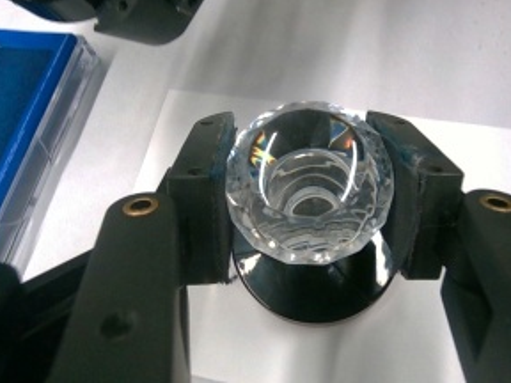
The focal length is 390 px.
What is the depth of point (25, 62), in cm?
16.2
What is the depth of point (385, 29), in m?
0.169
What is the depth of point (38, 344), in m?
0.063
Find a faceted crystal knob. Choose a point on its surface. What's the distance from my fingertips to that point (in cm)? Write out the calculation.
Where the fingertips would meet: pixel (297, 154), depth ≈ 10.8 cm
Faceted crystal knob: pixel (309, 169), depth ≈ 9.1 cm
Ahead = object depth − fingertip depth = 9.1 − 10.8 = -1.7 cm
Right of the fingertips ≈ 0.2 cm
Down from the fingertips ≈ 0.4 cm
Straight-line distance = √(ahead² + right² + down²) = √((-1.7)² + 0.2² + 0.4²) = 1.8 cm
